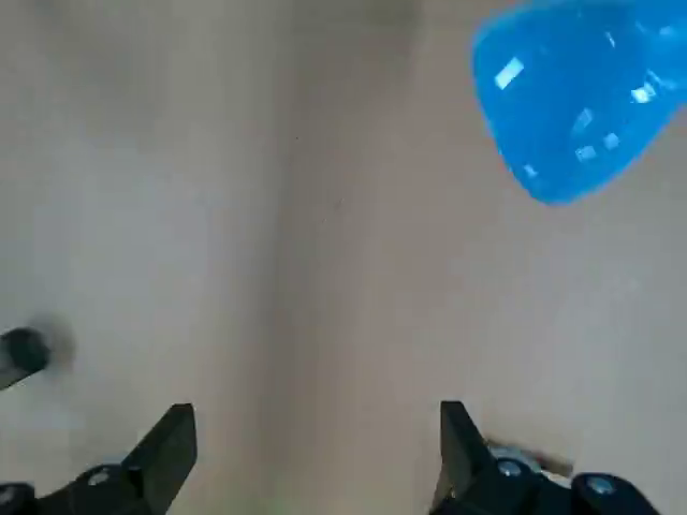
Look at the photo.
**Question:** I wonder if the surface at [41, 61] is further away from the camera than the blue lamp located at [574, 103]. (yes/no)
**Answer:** Yes

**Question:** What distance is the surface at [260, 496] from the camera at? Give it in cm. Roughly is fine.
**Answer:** 68 centimeters

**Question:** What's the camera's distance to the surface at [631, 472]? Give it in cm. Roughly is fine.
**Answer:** 54 centimeters

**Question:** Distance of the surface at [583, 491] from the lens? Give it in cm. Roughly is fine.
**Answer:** 9 centimeters

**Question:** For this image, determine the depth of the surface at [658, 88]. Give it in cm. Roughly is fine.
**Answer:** 19 centimeters

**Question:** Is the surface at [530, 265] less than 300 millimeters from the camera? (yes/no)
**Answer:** No

